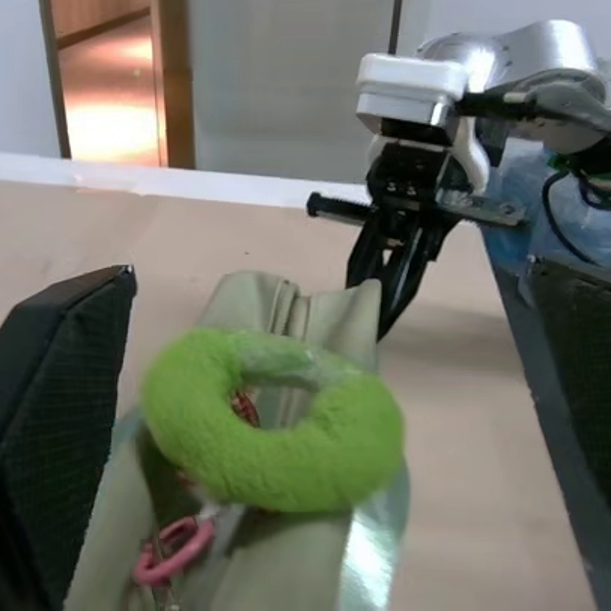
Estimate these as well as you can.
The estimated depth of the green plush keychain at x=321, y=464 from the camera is 16.7cm.
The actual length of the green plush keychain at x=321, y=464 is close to 8.3cm.
